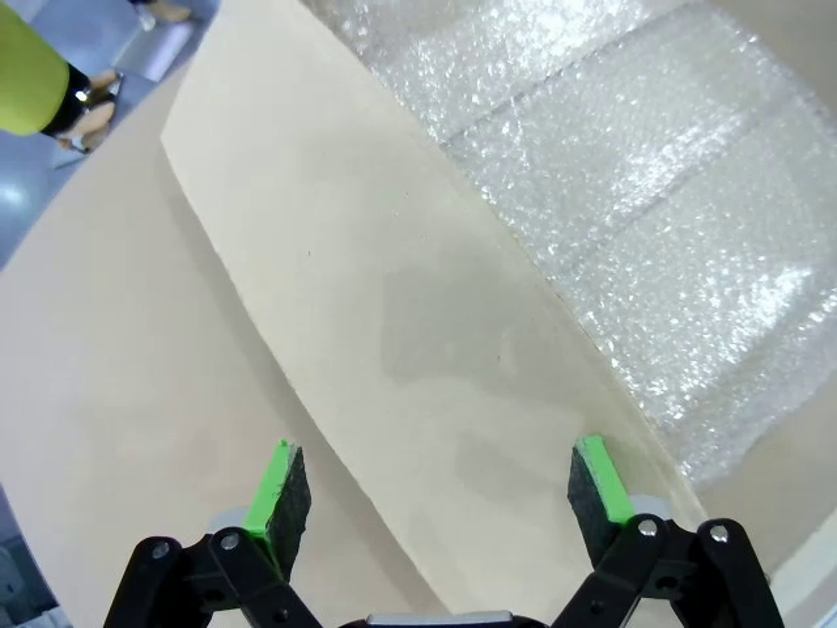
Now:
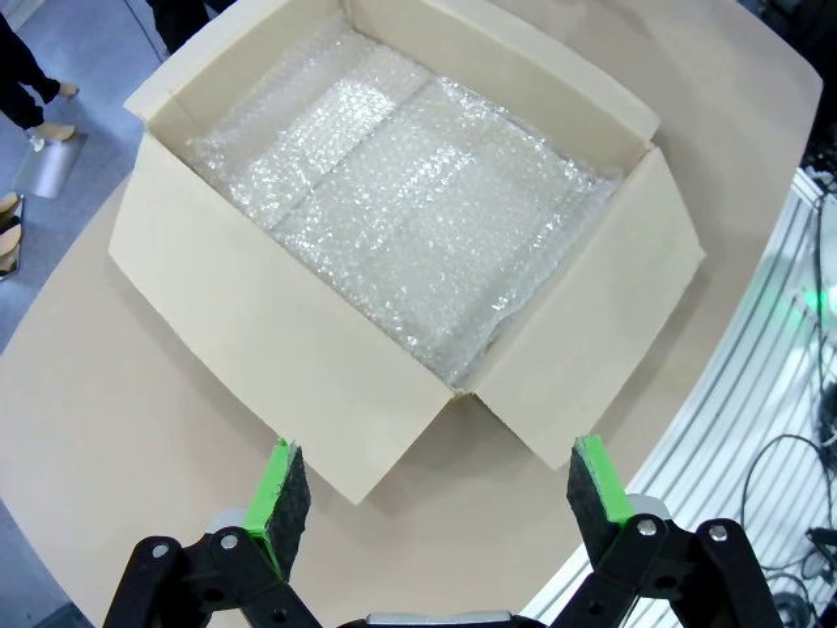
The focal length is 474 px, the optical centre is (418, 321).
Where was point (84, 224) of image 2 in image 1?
hidden
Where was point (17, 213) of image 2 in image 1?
[113, 91]
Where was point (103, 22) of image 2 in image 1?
out of view
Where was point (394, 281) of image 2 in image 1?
[621, 292]
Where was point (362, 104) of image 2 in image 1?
[602, 1]
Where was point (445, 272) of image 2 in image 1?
[699, 297]
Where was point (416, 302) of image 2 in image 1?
[649, 335]
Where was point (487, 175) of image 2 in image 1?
[769, 163]
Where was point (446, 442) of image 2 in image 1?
hidden
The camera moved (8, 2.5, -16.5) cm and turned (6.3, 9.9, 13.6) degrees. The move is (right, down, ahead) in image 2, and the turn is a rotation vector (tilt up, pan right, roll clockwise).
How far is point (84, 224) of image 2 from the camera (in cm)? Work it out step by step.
In image 1: hidden, so can't triangulate
Estimated depth ≈ 145.1 cm
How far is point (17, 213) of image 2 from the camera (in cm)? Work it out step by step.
In image 1: (113, 91)
Lens distortion: too large to triangulate
Estimated depth ≈ 146.2 cm
